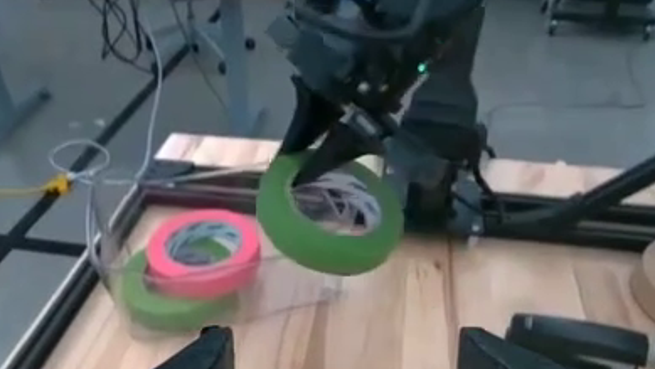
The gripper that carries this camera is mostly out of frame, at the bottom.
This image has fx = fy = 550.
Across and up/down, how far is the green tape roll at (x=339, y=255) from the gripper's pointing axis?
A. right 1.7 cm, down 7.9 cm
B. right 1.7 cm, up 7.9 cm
A
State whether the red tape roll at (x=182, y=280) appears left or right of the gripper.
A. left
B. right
A
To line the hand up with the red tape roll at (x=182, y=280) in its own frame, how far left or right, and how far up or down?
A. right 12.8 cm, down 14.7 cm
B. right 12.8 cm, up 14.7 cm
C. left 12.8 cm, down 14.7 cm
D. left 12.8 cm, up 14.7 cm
C
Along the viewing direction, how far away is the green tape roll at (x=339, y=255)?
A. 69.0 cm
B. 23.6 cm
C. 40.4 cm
C
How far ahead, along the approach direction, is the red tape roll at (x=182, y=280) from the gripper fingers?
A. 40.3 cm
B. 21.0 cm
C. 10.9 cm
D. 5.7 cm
A
